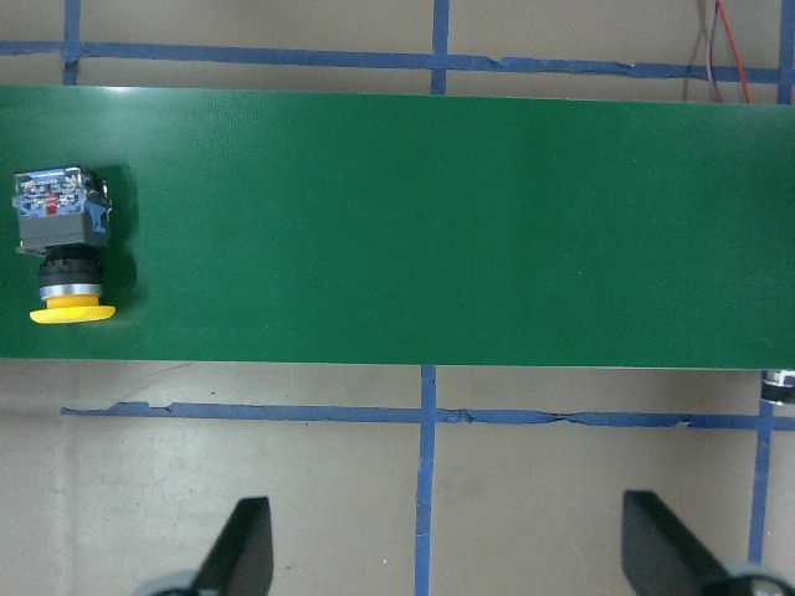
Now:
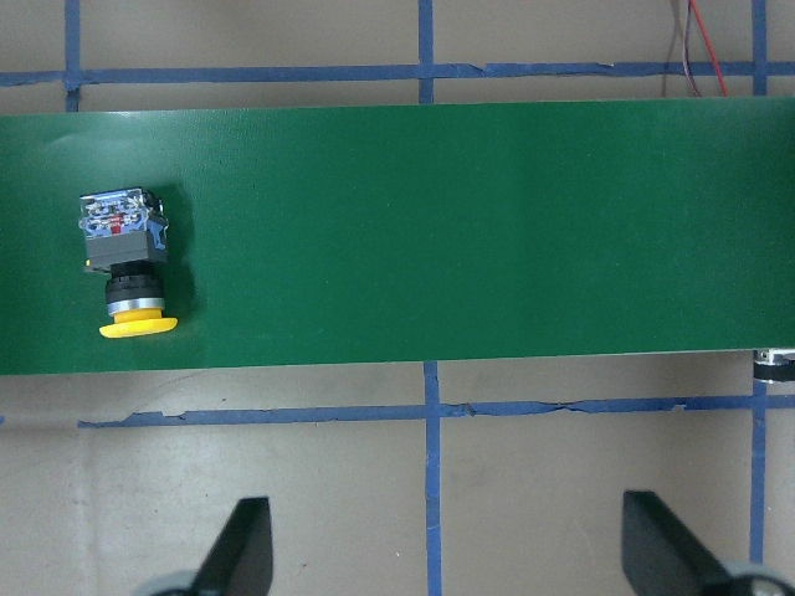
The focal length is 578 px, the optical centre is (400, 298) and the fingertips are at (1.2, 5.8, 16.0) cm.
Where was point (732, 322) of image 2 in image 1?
[737, 340]
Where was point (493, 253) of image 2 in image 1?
[493, 256]
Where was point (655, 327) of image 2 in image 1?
[656, 341]
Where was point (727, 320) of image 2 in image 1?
[732, 339]
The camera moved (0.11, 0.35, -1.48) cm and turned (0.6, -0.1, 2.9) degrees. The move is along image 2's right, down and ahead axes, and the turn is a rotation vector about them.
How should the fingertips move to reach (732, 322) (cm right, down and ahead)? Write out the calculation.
In image 1: (737, 340)
Lens distortion: small
With the camera's turn undone = (737, 340) rotated by (-0.6, 0.1, -2.9) degrees = (740, 329)
Parallax in x = 740 - 732 = 8 px, too small to triangulate
Estimated depth ~ 34.2 cm
Right of the camera = (x - centre x) * depth / focal length = (732 - 400) * 34.2 / 578 = 19.6 cm
Down from the camera = (y - centre y) * depth / focal length = (322 - 298) * 34.2 / 578 = 1.4 cm
Offset = (right, down, depth) - fingertips = (19.6, 1.4, 34.2) - (1.2, 5.8, 16.0) = (18.4, -4.4, 18.2) cm
Between the fingers? no
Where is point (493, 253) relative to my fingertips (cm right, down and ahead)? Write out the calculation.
In image 1: (493, 256)
Lens distortion: small
With the camera's turn undone = (493, 256) rotated by (-0.6, 0.1, -2.9) degrees = (492, 257)
Parallax in y = 257 - 253 = 4 px, too small to triangulate
Estimated depth ~ 34.1 cm
Right of the camera = (x - centre x) * depth / focal length = (493 - 400) * 34.1 / 578 = 5.5 cm
Down from the camera = (y - centre y) * depth / focal length = (253 - 298) * 34.1 / 578 = -2.7 cm
Offset = (right, down, depth) - fingertips = (5.5, -2.7, 34.1) - (1.2, 5.8, 16.0) = (4.3, -8.5, 18.1) cm
Between the fingers? no
